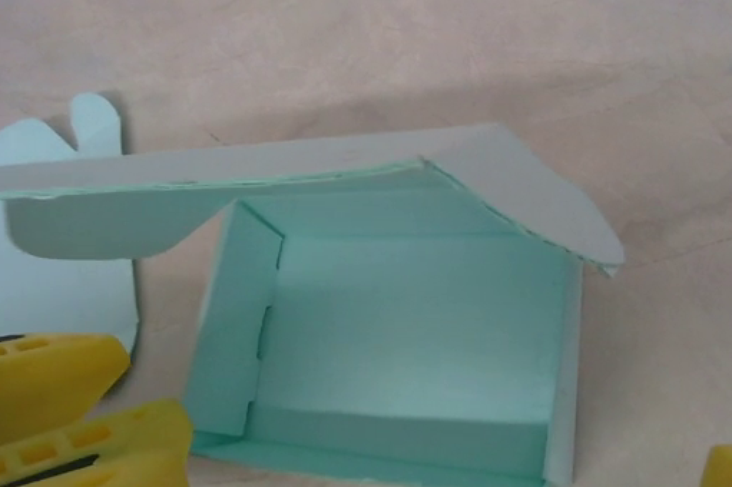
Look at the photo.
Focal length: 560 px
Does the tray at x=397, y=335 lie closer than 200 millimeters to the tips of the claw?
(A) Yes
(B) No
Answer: A
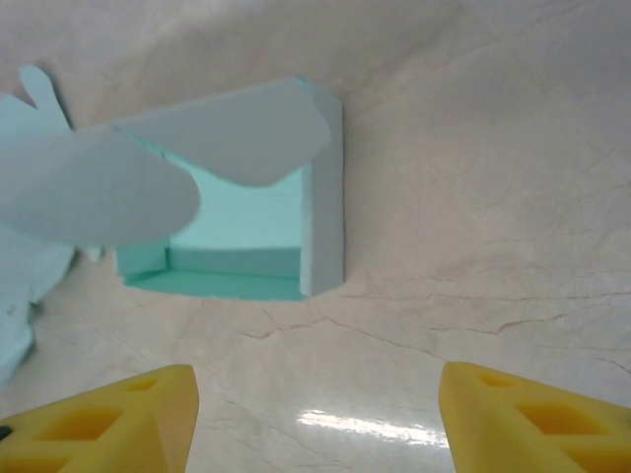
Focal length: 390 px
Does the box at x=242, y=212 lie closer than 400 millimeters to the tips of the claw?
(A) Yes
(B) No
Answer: A
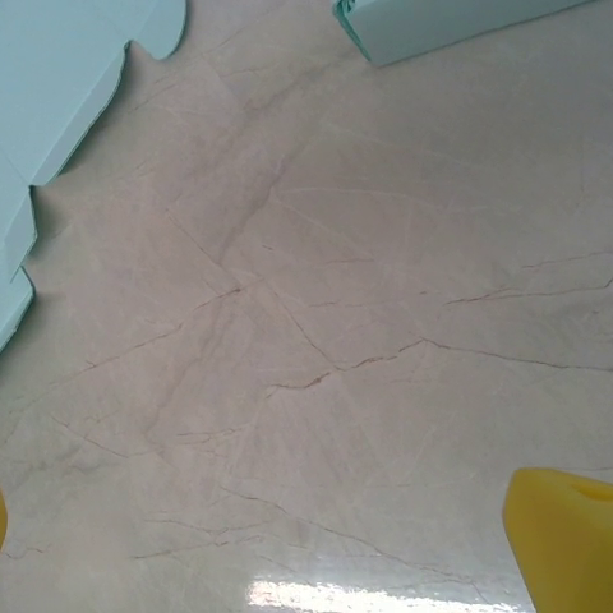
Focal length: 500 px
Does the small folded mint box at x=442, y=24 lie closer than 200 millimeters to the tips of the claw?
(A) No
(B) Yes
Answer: B
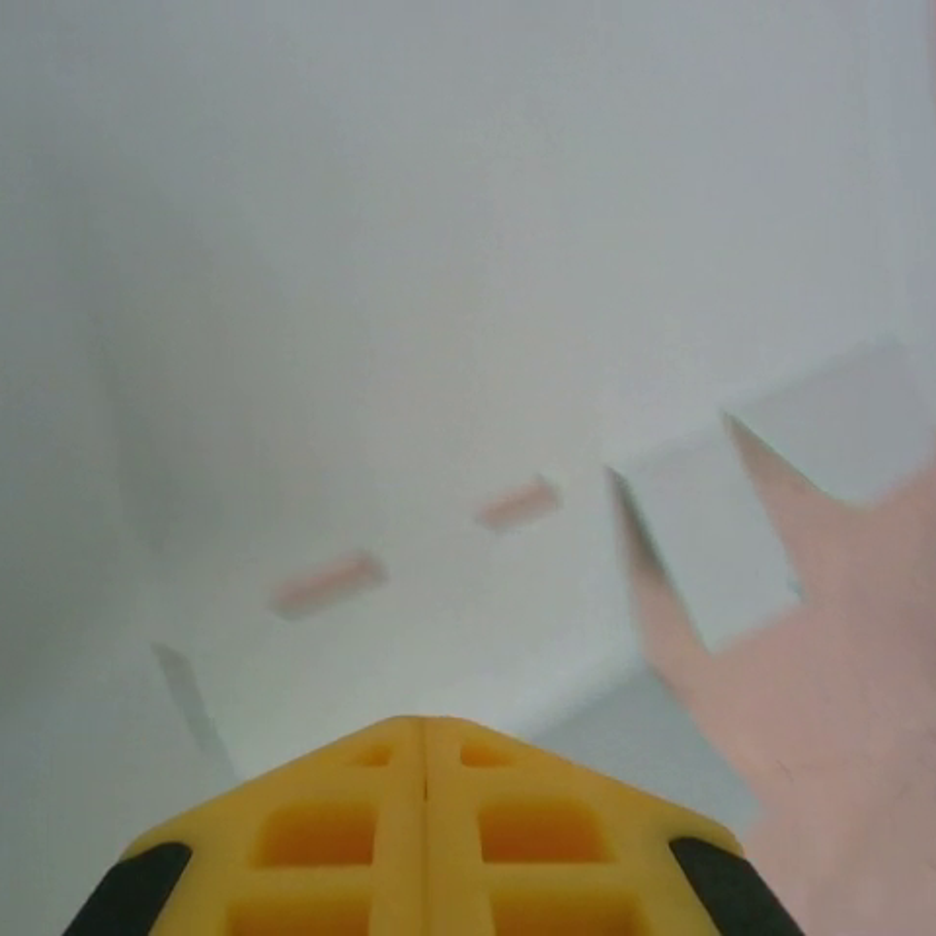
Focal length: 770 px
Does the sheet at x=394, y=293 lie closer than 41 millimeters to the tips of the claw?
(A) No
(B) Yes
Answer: A
